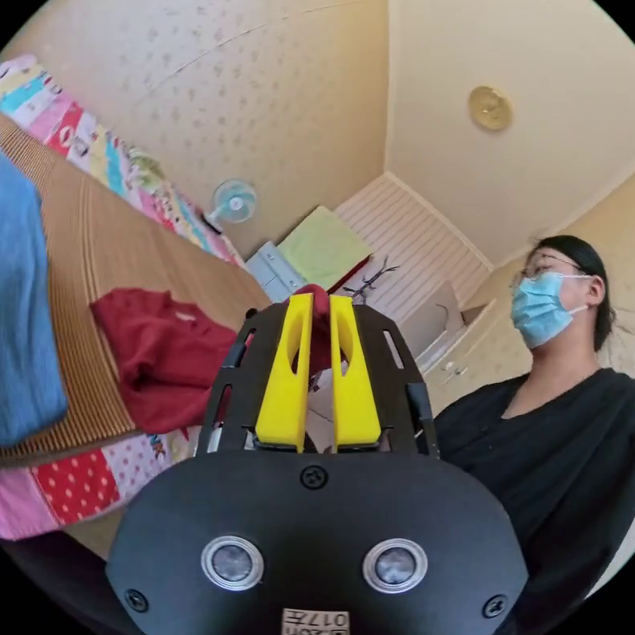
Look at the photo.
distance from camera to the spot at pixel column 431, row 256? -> 3122 millimetres
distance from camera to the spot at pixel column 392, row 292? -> 3140 millimetres
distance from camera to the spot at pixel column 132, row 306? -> 474 millimetres
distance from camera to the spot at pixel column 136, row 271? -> 578 millimetres
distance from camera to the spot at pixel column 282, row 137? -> 1803 millimetres
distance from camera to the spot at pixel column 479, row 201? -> 2319 millimetres
